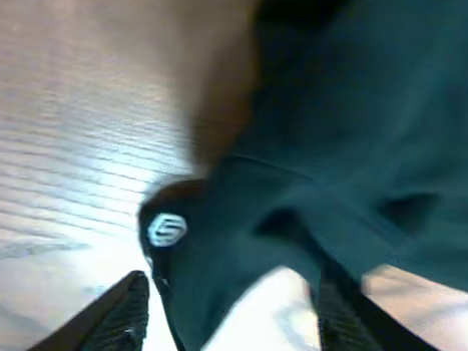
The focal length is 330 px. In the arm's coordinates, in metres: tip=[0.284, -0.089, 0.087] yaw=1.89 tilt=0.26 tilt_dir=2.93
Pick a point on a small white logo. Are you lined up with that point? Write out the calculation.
Small white logo: pixel (166, 229)
Where the gripper would land: (203, 193)
Gap right in the picture ≈ -0.021 m
Gap up in the picture ≈ -0.020 m
Picture right, in the arm's axes = (cos(yaw), sin(yaw)) = (cos(1.89), sin(1.89)) = (-0.314, 0.949)
Picture up, in the arm's axes = (-sin(yaw), cos(yaw)) = (-0.949, -0.314)
Move = gap right · picture right + gap up · picture up = -0.021 · (-0.314, 0.949) + (-0.020) · (-0.949, -0.314) = (0.026, -0.014) m
New position = tip + move = (0.284, -0.089) + (0.026, -0.014) = (0.310, -0.103) m
Distance to move = √(0.026² + (-0.014)²) = 0.030 m
Lined up (within 0.02 m)? 0.030 ≥ 0.02, so no
